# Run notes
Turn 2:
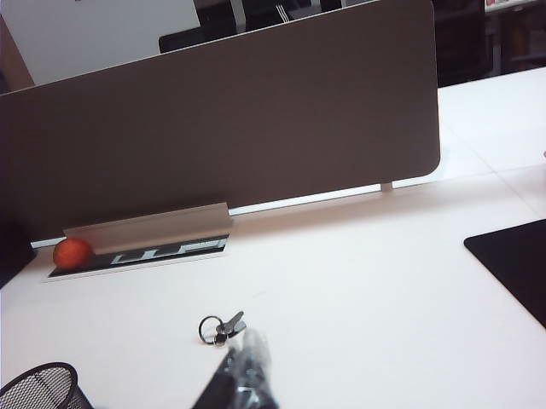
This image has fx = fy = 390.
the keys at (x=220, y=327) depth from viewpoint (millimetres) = 522
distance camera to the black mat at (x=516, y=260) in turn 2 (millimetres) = 521
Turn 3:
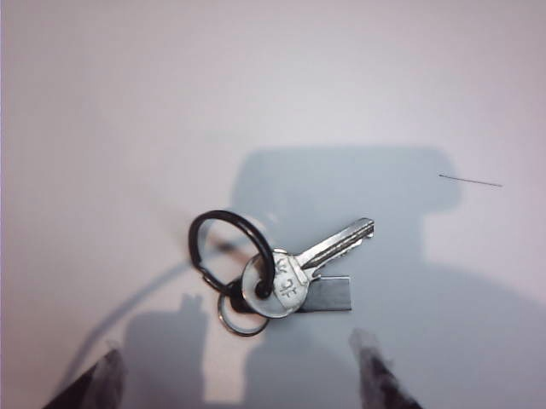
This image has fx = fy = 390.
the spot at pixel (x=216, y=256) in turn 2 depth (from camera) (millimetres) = 710
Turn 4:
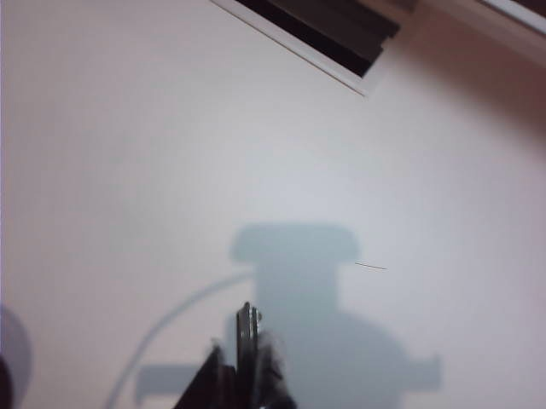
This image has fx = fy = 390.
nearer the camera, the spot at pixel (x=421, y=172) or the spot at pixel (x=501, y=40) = spot at pixel (x=421, y=172)
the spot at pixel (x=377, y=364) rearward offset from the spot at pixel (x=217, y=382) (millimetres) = 177
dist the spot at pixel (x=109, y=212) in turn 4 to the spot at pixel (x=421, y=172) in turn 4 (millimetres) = 240
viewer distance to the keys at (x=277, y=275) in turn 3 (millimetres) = 137
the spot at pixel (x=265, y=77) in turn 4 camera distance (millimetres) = 329
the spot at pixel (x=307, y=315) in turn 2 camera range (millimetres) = 522
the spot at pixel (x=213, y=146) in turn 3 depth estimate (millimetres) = 161
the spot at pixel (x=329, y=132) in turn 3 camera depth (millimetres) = 158
